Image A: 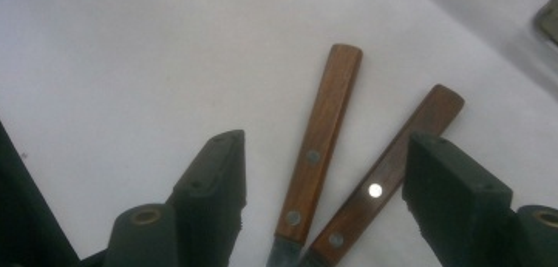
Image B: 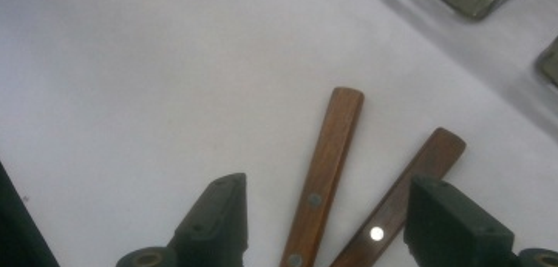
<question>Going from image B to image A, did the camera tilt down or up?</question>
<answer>down</answer>
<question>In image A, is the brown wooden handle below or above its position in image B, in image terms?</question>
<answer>above</answer>
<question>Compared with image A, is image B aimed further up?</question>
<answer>yes</answer>
